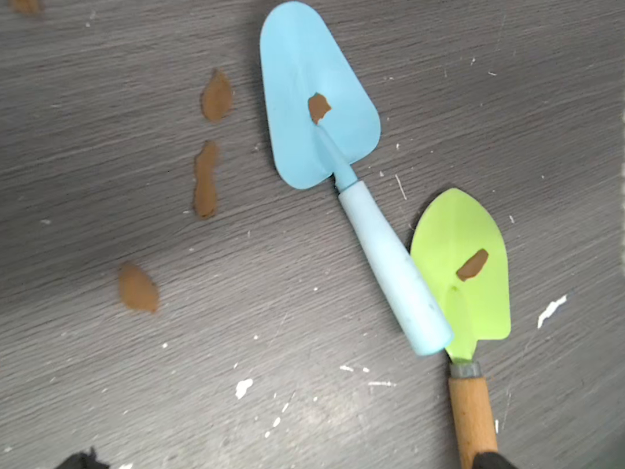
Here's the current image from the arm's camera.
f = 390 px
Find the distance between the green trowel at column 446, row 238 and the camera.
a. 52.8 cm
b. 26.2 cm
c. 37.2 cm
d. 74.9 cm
b. 26.2 cm

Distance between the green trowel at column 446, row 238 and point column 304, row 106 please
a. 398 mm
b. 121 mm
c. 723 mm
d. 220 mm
b. 121 mm

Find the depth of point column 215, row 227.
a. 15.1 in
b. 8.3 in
b. 8.3 in

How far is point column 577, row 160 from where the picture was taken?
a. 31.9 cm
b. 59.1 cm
a. 31.9 cm

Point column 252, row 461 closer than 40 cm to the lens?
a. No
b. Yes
b. Yes

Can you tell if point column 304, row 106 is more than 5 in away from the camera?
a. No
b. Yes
b. Yes

